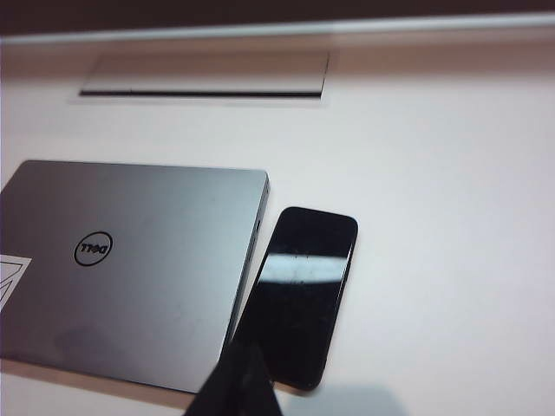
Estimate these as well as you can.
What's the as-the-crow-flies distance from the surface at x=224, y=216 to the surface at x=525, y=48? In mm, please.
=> Approximately 439 mm.
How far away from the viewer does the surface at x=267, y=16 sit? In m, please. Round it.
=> Close to 0.59 m.
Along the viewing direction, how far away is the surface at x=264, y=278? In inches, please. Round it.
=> 14 in from the camera.
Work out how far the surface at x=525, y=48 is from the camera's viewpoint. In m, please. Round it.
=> Roughly 0.51 m from the viewpoint.
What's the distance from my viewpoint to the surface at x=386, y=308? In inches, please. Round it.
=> Roughly 14 in from the viewpoint.
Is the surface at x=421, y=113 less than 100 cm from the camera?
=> Yes
